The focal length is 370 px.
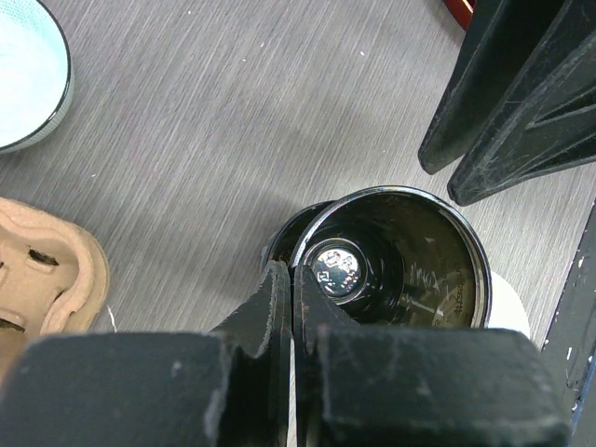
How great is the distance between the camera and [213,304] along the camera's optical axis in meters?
0.294

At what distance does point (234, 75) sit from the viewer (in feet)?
1.000

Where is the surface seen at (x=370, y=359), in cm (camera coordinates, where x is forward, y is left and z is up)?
(3.3, -0.6, -1.2)

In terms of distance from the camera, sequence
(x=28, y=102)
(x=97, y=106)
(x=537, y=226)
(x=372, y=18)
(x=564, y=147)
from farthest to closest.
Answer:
1. (x=537, y=226)
2. (x=372, y=18)
3. (x=97, y=106)
4. (x=28, y=102)
5. (x=564, y=147)

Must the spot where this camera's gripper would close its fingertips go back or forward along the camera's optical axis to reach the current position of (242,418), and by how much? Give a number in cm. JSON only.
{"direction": "back", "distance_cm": 9.7}

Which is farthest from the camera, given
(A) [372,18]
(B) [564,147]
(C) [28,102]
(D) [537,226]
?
(D) [537,226]

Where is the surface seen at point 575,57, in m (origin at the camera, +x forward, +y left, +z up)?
(0.110, -0.085, 0.051)

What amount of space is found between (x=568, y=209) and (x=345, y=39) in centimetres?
28.5

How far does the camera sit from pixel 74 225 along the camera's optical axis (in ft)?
0.701

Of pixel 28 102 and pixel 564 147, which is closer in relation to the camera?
pixel 564 147

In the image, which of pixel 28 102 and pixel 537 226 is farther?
pixel 537 226

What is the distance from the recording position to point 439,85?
34.7cm

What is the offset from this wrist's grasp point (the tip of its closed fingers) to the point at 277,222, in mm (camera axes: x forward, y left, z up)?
(158, 15, 21)

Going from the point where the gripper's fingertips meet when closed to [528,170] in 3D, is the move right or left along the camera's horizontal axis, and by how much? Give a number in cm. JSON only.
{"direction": "right", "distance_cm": 9.4}

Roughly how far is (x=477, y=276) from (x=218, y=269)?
198 mm

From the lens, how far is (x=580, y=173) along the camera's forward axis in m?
0.380

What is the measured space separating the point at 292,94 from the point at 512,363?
310 mm

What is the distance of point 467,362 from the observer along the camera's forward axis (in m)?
0.033

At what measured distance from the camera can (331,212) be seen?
153 mm

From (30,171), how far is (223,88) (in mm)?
160

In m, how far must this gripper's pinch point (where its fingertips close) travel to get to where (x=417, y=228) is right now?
0.071

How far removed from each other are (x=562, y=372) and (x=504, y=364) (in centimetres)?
43.3

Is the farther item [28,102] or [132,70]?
[132,70]

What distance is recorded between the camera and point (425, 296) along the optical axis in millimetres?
188

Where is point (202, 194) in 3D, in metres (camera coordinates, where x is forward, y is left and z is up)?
(0.295, 0.078, 0.025)

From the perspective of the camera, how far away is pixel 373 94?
0.332m
